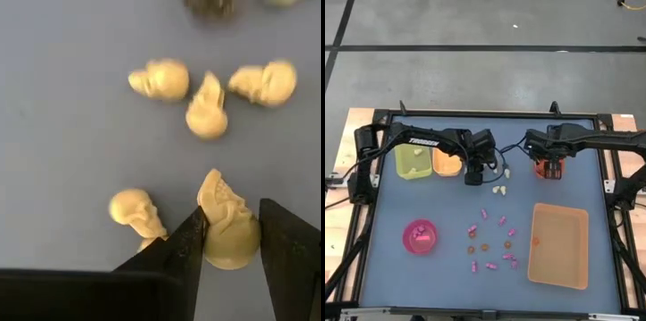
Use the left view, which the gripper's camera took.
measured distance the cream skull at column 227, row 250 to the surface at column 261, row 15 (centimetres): 9
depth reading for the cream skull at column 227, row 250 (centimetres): 9
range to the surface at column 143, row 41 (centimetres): 13
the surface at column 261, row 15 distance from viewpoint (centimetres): 12
